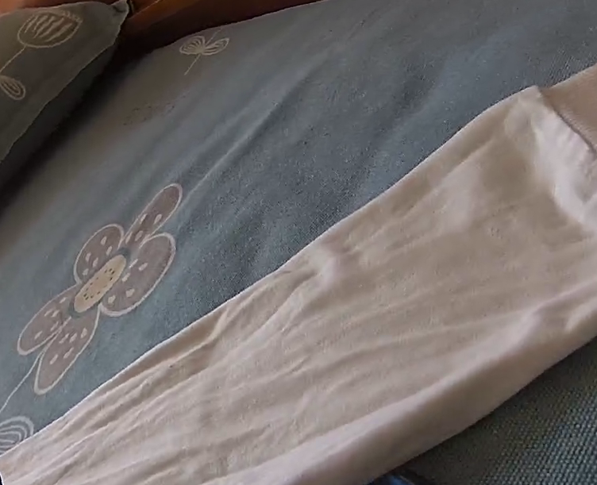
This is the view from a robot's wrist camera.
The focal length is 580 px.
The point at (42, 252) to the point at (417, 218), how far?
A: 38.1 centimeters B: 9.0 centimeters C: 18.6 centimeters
A
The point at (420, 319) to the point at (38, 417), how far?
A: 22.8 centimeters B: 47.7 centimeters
A
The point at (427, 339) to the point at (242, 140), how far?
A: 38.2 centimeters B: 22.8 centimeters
B
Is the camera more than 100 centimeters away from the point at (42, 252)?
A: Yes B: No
B
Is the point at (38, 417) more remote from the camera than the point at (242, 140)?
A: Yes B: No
B
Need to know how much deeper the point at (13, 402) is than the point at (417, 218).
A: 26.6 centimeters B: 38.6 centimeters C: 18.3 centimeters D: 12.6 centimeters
D
